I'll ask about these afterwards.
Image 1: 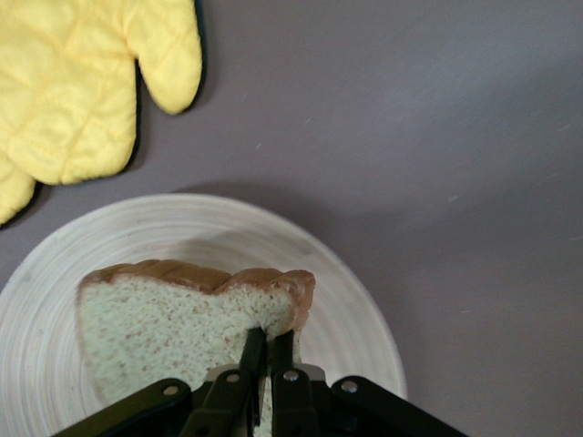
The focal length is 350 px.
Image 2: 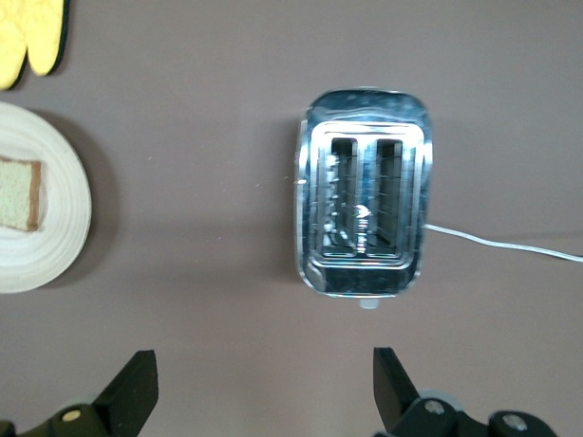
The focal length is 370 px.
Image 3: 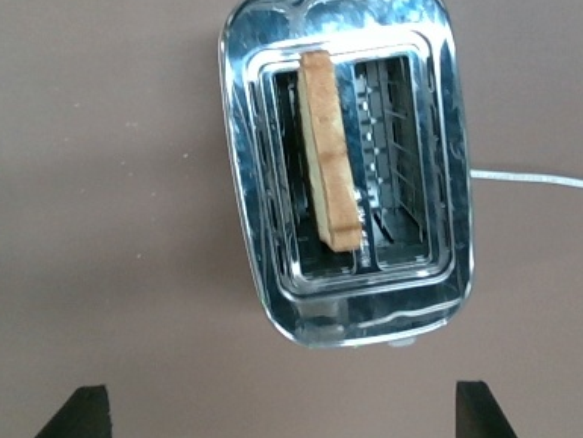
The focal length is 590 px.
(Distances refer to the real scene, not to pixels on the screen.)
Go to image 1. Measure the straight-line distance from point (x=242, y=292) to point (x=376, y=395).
67 millimeters.

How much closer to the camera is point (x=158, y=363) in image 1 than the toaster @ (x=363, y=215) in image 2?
270 millimeters.

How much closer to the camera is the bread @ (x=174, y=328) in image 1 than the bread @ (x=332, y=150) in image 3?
170 millimeters.

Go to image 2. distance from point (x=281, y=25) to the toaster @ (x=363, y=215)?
343 millimeters.

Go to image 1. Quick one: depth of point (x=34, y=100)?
231 millimeters.

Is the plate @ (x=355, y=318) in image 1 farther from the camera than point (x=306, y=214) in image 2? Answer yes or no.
No.

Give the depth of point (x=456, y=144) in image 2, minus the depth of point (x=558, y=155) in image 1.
348 millimeters.

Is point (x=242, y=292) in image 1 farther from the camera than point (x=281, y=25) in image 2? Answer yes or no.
No.

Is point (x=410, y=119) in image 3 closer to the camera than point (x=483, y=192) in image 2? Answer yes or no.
Yes.

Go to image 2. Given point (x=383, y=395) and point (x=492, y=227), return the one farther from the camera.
Point (x=492, y=227).

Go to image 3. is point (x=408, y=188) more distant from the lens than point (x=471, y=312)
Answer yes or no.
No.

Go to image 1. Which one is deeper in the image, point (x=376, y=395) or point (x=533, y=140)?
Point (x=533, y=140).

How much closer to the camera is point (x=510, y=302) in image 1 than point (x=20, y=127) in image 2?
306 millimeters.

